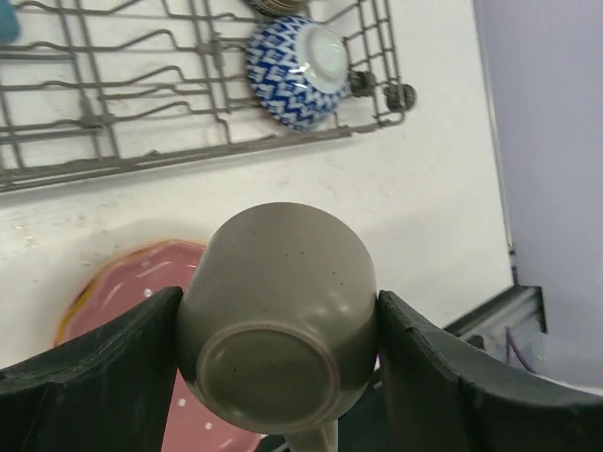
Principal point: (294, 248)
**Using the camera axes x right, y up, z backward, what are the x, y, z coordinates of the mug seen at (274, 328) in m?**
(-0.005, -0.020, -0.108)

